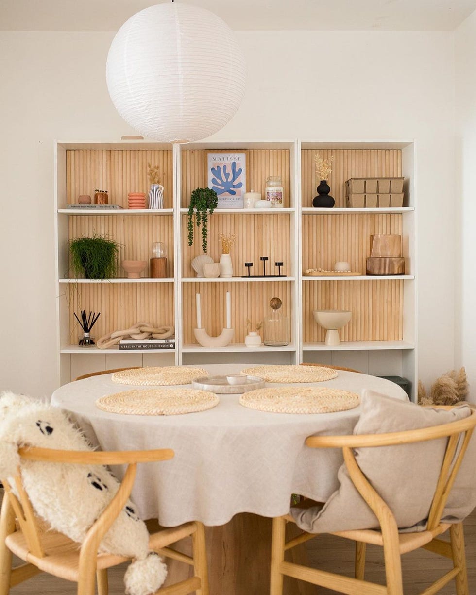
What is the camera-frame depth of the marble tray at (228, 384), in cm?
218.9
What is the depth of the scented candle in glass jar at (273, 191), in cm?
374.4
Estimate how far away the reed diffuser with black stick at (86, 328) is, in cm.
380.9
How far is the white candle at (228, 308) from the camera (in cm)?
368.0
